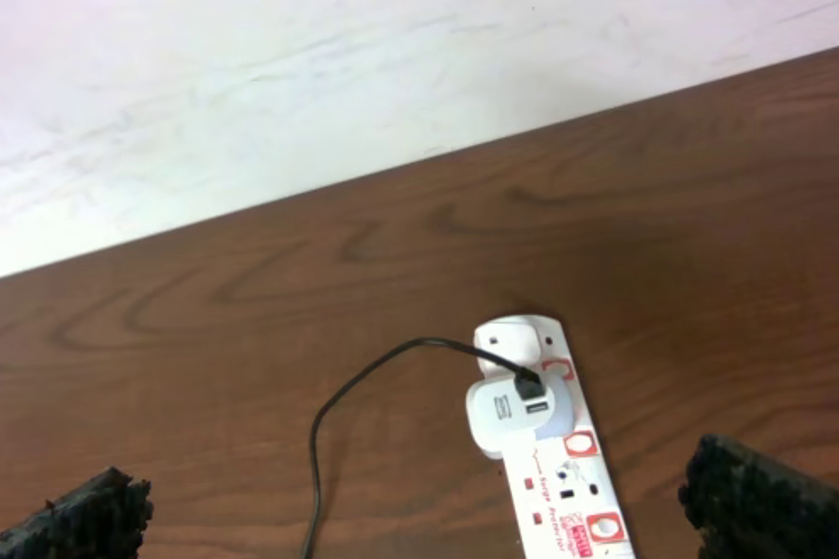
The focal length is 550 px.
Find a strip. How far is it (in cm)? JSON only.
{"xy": [566, 510], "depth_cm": 35.2}
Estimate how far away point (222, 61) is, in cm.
44.9
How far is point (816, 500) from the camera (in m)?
0.070
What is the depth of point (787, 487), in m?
0.074
